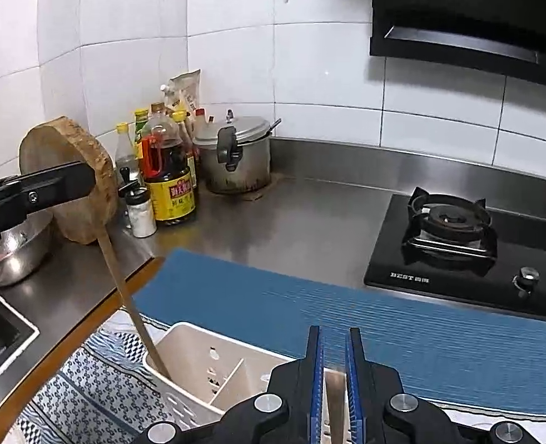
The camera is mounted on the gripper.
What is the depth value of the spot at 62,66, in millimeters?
Looks like 663 millimeters.
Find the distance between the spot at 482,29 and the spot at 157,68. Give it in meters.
Estimated: 0.91 meters.
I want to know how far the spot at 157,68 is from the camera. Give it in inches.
Estimated at 37 inches.
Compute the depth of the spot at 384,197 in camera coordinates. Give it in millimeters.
Looks like 903 millimeters.
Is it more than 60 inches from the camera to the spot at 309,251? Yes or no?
No
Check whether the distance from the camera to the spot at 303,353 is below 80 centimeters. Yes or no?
Yes
